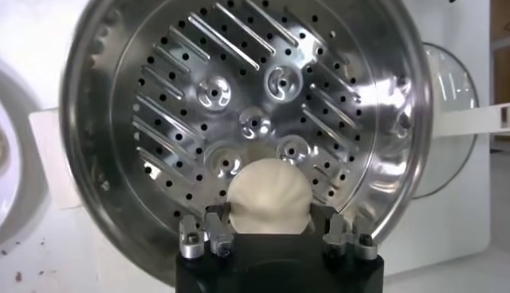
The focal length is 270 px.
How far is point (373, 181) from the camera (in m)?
0.280
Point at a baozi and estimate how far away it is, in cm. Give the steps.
Location: (268, 197)
Edges: (226, 196), (311, 196)
Size in pixels = 311 - 226 = 85 px
True size ~ 7.8 cm
Distance = focal length * true size / size in pixels = 270 * 7.8 / 85 = 24.8 cm
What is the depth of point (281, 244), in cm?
15.7
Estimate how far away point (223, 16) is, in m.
0.259
